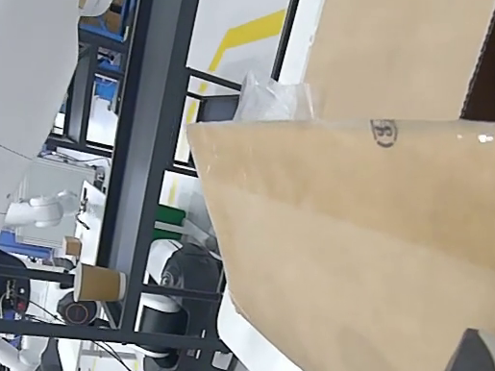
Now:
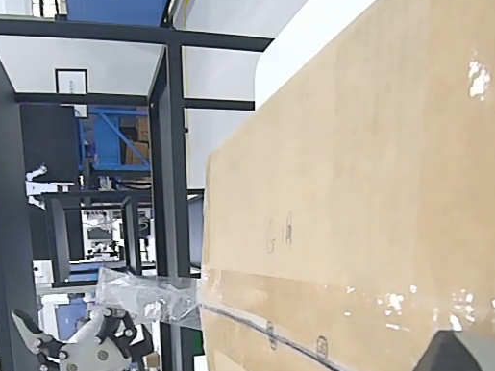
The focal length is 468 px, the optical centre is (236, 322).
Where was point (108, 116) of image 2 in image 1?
out of view
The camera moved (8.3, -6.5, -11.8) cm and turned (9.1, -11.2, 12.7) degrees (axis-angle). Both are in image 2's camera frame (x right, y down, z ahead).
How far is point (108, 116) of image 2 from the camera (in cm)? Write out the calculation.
Same point in image 1: out of view, so can't triangulate
Estimated depth ~ 336.7 cm
